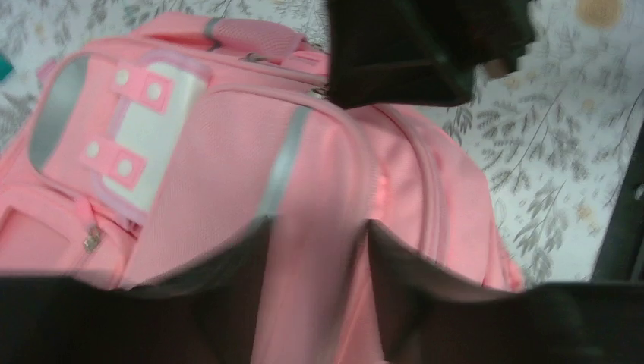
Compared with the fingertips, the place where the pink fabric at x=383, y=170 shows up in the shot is higher.
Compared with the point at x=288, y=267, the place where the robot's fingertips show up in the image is higher.
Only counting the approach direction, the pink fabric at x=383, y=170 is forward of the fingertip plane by 2.9 cm.
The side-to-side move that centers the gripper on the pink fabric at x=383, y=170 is 3.2 cm to the right.
